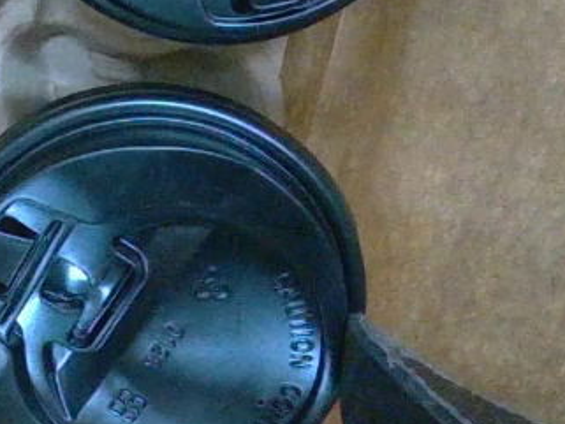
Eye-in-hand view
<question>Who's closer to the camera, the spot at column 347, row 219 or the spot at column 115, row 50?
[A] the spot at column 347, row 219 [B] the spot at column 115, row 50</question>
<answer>A</answer>
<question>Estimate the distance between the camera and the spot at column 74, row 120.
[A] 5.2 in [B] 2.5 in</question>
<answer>A</answer>
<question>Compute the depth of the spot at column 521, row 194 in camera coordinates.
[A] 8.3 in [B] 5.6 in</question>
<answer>B</answer>
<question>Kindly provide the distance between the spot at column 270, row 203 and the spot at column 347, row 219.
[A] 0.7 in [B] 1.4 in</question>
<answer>A</answer>
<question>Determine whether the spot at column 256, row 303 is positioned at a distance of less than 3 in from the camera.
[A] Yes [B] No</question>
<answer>B</answer>
